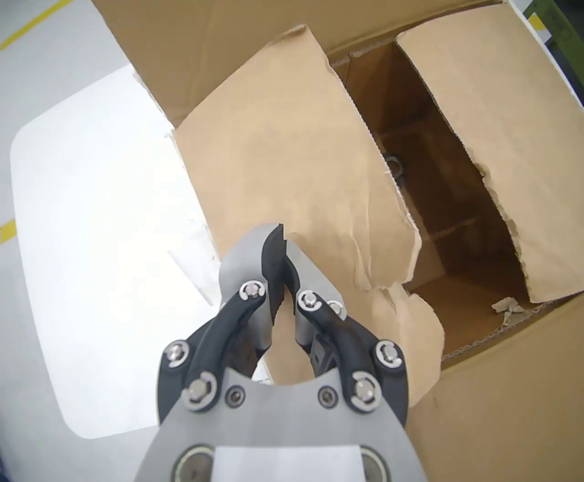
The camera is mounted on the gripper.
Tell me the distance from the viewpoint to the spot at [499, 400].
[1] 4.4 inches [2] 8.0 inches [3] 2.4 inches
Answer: 1
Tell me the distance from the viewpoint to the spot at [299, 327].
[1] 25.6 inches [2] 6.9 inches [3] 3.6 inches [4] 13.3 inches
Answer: 3
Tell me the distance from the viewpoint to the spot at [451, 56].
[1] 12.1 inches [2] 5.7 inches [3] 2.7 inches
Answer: 2
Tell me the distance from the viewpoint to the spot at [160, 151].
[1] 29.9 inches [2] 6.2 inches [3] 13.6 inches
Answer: 3
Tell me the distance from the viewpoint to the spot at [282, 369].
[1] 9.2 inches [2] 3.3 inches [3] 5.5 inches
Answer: 3
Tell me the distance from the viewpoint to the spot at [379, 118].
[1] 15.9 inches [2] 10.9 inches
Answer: 2
